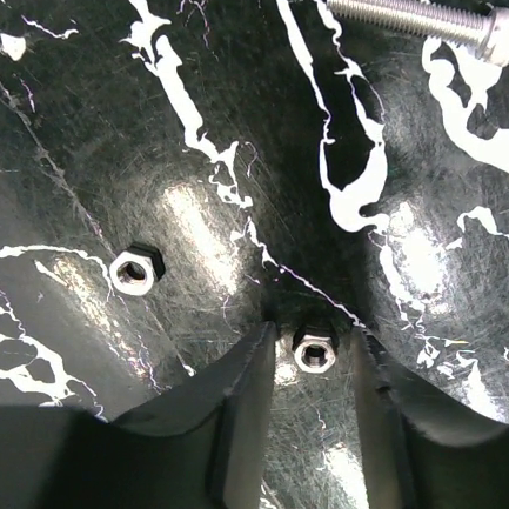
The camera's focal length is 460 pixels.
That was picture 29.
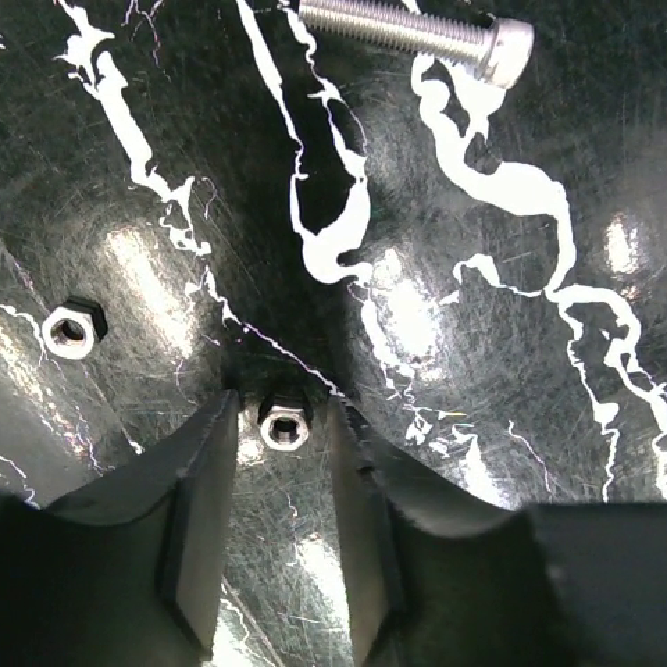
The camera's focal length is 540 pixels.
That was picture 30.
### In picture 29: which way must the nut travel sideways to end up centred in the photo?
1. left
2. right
2. right

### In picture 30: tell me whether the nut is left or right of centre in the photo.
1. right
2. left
2. left

